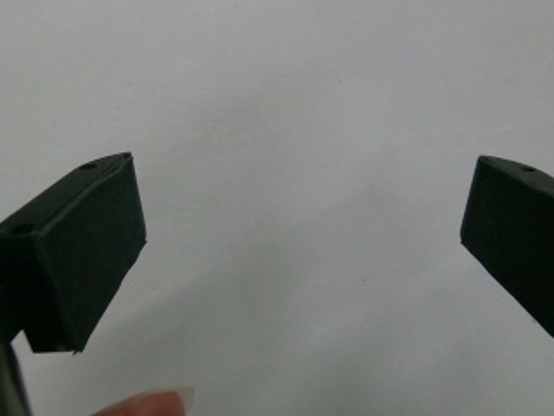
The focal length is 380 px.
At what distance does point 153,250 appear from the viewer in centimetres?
14.4

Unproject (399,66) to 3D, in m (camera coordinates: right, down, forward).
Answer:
(0.059, -0.068, 0.179)

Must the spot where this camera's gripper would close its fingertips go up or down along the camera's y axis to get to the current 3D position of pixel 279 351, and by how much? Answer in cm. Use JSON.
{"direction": "down", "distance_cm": 5.4}

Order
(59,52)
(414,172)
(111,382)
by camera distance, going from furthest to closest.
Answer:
(59,52)
(414,172)
(111,382)

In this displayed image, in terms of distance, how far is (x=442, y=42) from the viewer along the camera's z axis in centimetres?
18.5

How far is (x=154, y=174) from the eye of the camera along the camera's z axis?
156 mm

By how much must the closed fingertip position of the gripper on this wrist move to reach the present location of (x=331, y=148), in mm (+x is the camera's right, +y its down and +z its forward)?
(17, -21, 54)

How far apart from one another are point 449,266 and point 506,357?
36 millimetres

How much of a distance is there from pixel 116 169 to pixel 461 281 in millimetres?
125

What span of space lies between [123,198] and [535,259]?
0.289 ft

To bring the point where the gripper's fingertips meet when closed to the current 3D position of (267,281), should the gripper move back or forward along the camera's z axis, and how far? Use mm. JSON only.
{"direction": "forward", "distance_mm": 32}

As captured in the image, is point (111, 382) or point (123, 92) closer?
point (111, 382)

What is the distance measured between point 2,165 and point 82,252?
11.9 cm

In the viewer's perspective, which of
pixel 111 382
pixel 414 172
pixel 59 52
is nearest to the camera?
pixel 111 382

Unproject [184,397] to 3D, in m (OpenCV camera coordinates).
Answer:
(-0.031, 0.063, 0.125)

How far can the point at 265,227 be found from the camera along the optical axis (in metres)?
0.15

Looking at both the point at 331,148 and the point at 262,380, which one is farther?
the point at 331,148

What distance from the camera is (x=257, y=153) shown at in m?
0.16

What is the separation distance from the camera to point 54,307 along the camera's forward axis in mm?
66

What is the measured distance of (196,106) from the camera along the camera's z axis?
0.557ft

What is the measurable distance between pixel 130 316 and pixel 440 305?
0.11m

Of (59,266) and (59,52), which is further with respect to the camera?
(59,52)

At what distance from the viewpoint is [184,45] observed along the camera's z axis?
184 mm

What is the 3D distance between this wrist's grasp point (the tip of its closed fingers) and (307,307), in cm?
5.0

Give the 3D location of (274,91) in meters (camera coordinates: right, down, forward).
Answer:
(-0.001, -0.054, 0.173)

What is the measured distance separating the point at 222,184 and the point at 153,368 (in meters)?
0.07

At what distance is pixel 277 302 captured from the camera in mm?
137
